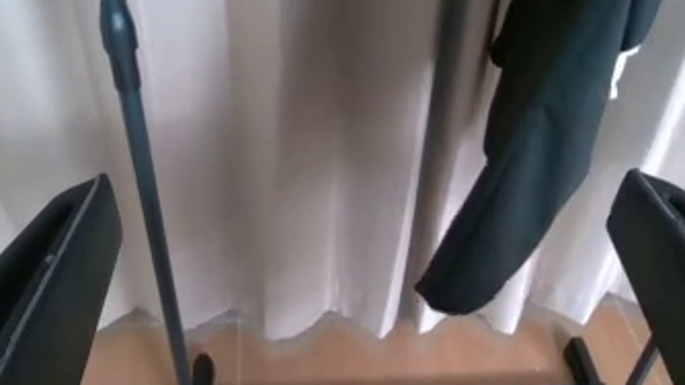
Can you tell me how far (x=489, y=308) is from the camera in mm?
1418

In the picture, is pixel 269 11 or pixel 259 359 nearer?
pixel 269 11

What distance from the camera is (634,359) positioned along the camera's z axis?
1.409 m

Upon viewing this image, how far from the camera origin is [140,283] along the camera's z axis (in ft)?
4.408

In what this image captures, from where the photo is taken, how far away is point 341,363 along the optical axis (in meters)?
1.374

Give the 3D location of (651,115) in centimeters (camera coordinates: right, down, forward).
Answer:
(50.4, -12.6, 112.1)

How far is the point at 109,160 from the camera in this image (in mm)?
1146

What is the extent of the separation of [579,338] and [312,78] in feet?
2.675

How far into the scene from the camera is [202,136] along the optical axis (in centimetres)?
111.2

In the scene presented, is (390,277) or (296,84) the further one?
(390,277)

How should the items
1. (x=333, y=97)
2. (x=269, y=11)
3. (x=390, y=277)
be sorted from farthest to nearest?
(x=390, y=277) → (x=333, y=97) → (x=269, y=11)

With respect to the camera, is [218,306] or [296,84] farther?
[218,306]

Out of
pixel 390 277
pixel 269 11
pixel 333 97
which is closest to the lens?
pixel 269 11

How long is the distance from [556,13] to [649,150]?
29.50 inches

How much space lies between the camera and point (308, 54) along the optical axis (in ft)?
3.370

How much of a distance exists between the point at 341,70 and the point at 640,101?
49.3 cm

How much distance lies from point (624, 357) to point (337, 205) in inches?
27.59

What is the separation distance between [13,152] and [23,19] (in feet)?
0.795

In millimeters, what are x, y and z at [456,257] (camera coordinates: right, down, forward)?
(101, 58, 602)

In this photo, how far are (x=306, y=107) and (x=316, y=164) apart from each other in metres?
0.127

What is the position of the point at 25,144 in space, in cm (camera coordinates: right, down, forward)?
(-52.4, -8.0, 109.0)

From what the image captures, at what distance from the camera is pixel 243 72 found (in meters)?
1.044

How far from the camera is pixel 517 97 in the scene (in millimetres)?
530
